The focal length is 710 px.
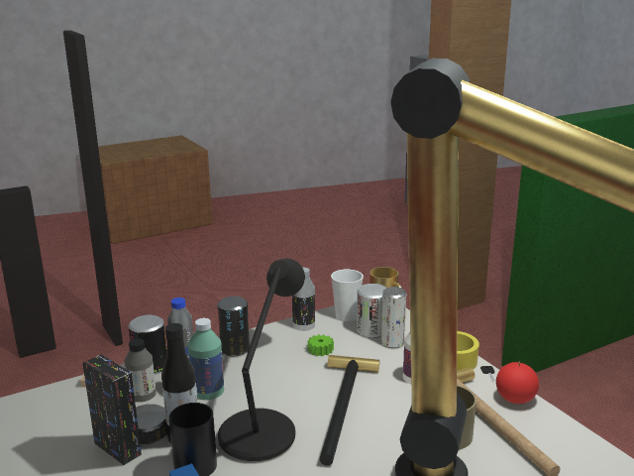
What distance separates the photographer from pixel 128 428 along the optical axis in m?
1.25

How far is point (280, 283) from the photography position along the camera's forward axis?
149.5cm

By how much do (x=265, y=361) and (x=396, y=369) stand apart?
28.8 centimetres

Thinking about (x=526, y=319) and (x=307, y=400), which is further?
(x=526, y=319)

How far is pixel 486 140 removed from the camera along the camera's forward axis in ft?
3.06

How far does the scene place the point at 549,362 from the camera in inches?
107.01

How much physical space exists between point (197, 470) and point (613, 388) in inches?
74.57

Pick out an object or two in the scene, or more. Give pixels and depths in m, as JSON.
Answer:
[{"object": "gear", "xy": [320, 345], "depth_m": 1.595}, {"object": "mug", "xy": [193, 439], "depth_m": 1.194}, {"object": "can", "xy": [151, 422], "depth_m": 1.319}]

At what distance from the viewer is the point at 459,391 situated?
52.80 inches

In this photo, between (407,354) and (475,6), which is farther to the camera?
(475,6)

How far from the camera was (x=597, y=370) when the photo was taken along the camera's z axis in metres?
2.71

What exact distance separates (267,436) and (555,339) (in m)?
1.70

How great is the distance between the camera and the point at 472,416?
128.5cm

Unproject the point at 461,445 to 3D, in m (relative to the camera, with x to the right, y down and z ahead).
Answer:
(0.261, 0.376, 1.293)

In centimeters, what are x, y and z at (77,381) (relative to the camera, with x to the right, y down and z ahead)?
(-50.7, 30.3, 151.2)

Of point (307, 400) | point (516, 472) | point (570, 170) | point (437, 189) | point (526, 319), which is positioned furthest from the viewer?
point (526, 319)

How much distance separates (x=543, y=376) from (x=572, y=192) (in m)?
0.71

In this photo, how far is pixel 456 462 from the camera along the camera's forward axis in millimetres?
1210
